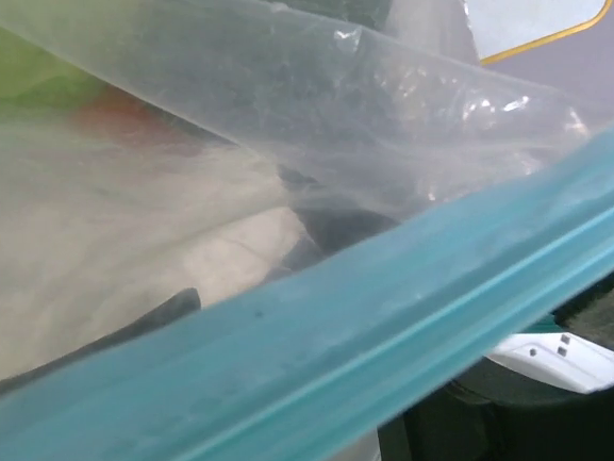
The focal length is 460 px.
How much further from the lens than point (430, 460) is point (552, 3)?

My estimate is 317 mm.

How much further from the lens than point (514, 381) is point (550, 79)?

My estimate is 451 mm.

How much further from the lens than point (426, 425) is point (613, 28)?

My estimate is 390 mm.

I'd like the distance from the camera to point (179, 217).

253 mm from the camera.

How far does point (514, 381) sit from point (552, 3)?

Close to 425 mm.

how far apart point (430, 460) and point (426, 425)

My estimate is 6 mm.

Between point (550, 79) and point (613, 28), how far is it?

Roughly 74 mm in a straight line.

